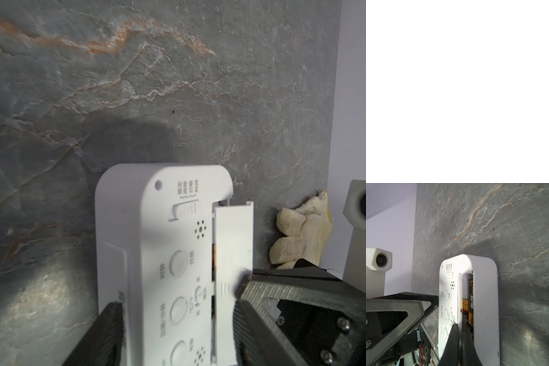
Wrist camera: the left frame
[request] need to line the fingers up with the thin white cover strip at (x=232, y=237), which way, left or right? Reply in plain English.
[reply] To center on the thin white cover strip at (x=232, y=237), the arm must translate right.
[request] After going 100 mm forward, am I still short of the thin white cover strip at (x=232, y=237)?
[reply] No
